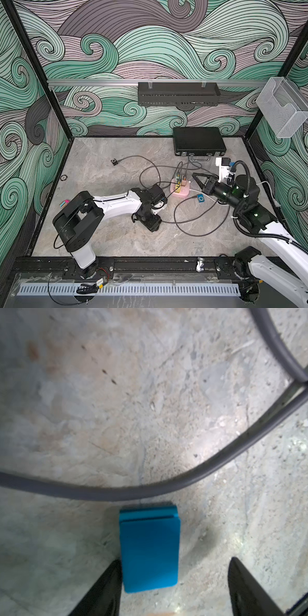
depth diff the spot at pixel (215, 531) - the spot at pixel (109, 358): 3.0 cm
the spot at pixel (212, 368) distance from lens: 7.4 cm
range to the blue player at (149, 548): 8.4 cm
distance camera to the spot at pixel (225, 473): 8.9 cm
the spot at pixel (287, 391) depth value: 8.0 cm
